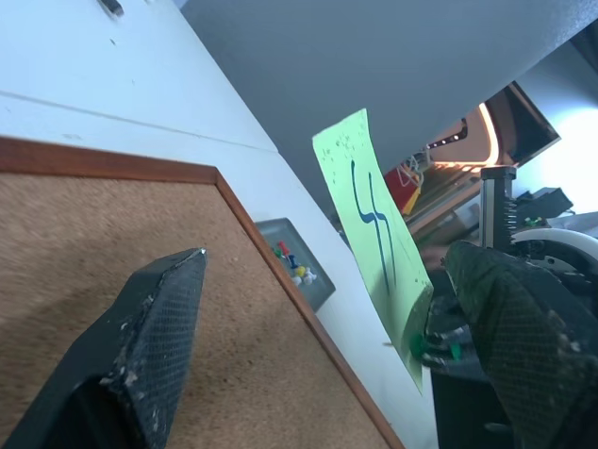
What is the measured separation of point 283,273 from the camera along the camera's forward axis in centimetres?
30.4

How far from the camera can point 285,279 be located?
0.299 meters

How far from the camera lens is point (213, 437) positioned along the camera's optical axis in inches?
5.92

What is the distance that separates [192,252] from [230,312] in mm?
124

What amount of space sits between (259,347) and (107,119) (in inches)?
7.71

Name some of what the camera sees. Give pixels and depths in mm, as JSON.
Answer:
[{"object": "small grey tray", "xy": [280, 239], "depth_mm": 382}]

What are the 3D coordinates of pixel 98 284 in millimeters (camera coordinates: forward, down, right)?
(151, 25, -83)

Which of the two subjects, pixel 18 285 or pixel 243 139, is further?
pixel 243 139

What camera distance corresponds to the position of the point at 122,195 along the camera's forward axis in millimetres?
200

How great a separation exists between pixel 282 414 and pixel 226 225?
5.56 inches

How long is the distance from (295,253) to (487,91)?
0.673 meters

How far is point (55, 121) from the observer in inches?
8.57

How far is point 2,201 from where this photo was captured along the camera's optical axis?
139 millimetres

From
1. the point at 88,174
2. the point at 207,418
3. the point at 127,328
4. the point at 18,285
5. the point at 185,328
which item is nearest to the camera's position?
the point at 127,328

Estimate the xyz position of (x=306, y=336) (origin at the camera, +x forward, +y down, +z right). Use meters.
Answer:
(0.272, 0.082, 0.005)

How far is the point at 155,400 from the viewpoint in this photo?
0.066 m

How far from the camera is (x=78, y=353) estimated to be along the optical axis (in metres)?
0.060

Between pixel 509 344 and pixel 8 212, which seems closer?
pixel 509 344
